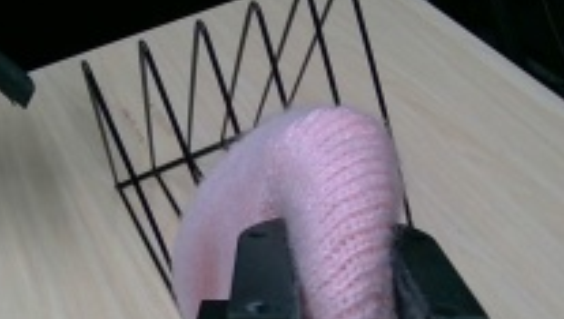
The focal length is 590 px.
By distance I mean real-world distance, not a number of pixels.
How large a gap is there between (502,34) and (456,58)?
3.649 feet

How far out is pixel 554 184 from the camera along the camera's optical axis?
0.46 metres

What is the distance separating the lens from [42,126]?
0.54 meters

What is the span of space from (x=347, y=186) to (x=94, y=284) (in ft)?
1.19

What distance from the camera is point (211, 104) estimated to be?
0.54 meters

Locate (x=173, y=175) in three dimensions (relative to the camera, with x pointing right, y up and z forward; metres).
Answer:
(-0.089, -0.014, 0.485)

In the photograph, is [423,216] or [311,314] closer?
[311,314]

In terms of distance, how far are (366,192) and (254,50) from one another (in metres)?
0.52

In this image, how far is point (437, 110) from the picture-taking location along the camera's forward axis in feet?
1.72

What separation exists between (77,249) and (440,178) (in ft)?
0.93

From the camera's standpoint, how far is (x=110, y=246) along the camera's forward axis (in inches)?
17.21

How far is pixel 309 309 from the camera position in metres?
0.08

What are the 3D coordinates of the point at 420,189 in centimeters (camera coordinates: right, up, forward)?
(10.8, -2.4, 46.2)

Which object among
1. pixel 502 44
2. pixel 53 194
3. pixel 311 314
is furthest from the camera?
pixel 502 44

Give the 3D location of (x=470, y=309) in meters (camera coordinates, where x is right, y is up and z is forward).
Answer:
(0.024, -0.019, 0.075)

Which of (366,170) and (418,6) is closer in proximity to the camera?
(366,170)

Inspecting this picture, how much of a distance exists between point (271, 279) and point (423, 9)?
59.8cm

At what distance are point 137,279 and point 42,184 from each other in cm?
13.5

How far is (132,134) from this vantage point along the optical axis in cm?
52.1

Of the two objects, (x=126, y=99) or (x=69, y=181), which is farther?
(x=126, y=99)

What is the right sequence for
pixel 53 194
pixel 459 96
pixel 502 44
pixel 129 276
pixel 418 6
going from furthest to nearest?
pixel 502 44 → pixel 418 6 → pixel 459 96 → pixel 53 194 → pixel 129 276

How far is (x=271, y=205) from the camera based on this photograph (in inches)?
4.38

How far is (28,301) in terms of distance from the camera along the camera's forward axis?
16.04 inches
